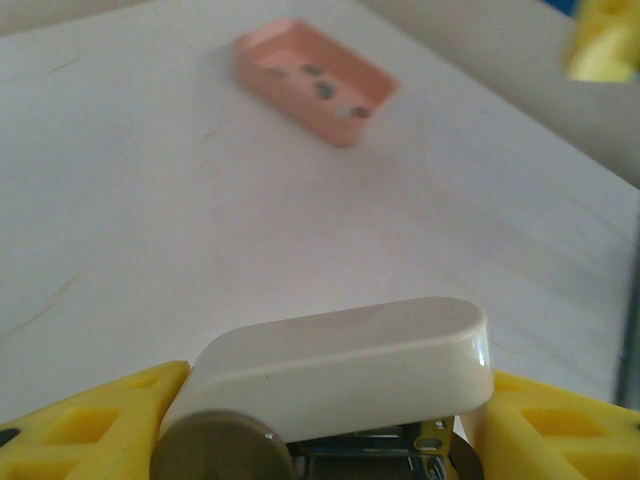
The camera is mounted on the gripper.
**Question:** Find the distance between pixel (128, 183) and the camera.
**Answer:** 35.3 cm.

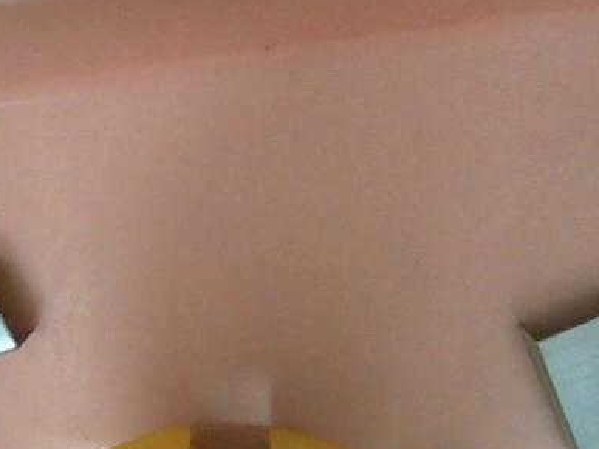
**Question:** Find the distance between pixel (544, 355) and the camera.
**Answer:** 8.5 cm.

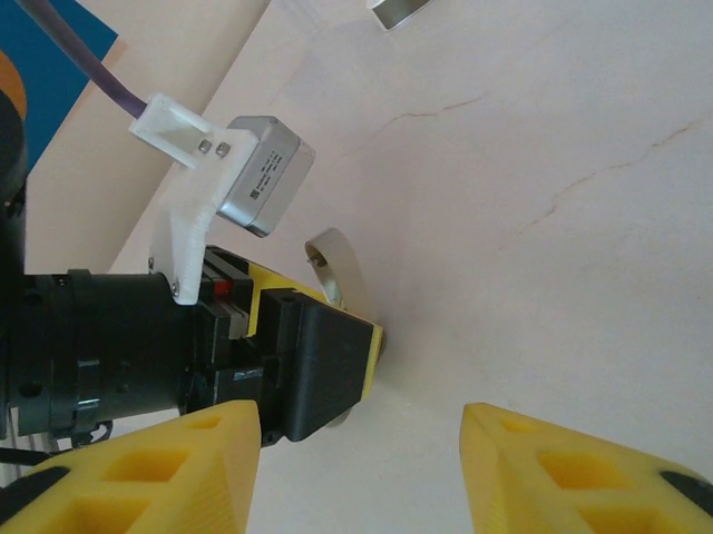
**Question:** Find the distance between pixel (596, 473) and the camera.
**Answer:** 6.8 cm.

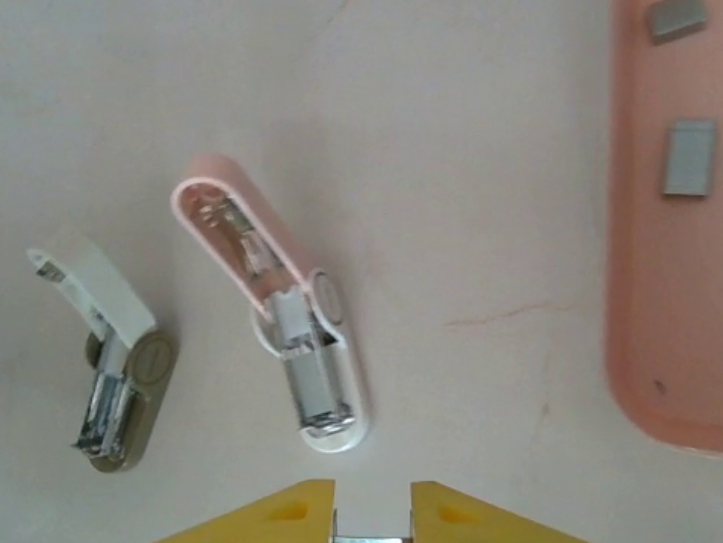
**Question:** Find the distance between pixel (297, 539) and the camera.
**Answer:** 7.0 cm.

